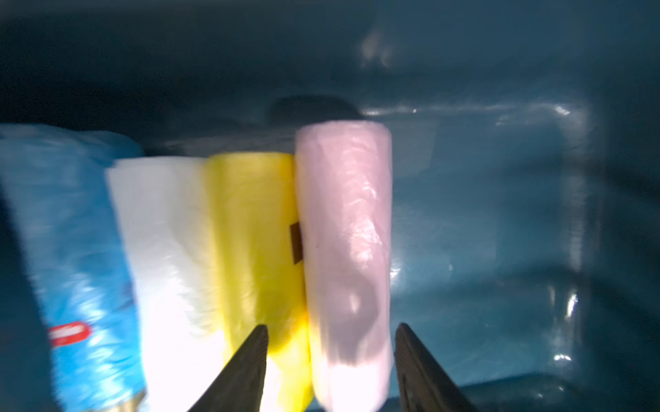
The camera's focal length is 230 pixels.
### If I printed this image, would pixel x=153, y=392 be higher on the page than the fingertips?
No.

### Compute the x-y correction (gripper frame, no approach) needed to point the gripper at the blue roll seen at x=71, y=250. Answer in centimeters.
Move the gripper 10.9 centimeters to the left and 2.9 centimeters up.

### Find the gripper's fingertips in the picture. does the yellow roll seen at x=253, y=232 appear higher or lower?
In the picture, the yellow roll seen at x=253, y=232 appears higher than the gripper's fingertips.

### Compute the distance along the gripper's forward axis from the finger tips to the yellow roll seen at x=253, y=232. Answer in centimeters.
2.3 centimeters.

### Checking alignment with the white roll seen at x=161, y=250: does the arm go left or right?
That's left.

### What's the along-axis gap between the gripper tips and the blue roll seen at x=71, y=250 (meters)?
Approximately 0.016 meters.

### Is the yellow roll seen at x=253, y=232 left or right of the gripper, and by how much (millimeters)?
33 millimeters to the left.

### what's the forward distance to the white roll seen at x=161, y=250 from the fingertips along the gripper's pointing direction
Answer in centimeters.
1.9 centimeters from the fingertips.

